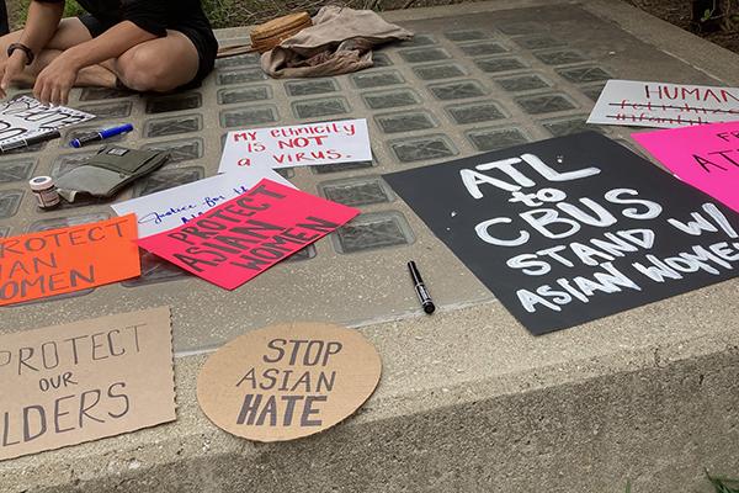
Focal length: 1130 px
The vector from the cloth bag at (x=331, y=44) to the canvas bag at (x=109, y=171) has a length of 0.9 metres.
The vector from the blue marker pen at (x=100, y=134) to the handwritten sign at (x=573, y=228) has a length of 1.0 metres.
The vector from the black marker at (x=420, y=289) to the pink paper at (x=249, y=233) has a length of 0.3 metres.
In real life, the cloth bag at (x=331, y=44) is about 0.4 metres long.
